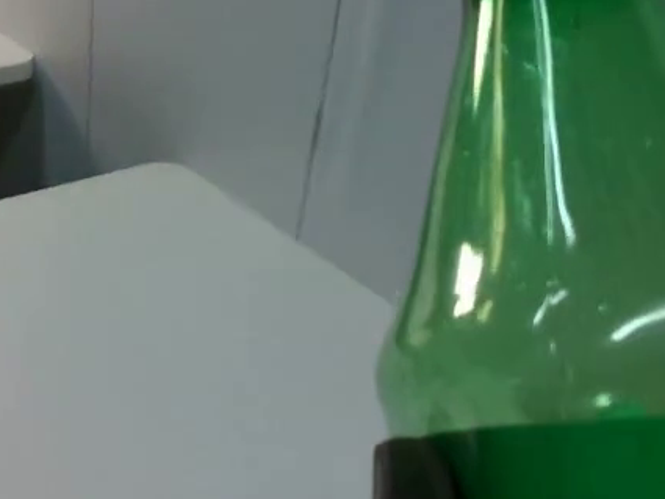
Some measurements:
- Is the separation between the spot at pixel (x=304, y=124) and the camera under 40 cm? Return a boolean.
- false
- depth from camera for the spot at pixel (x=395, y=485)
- I'd estimate 10.0 cm.
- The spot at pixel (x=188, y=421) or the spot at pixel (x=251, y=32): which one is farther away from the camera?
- The spot at pixel (x=251, y=32), I'd say.
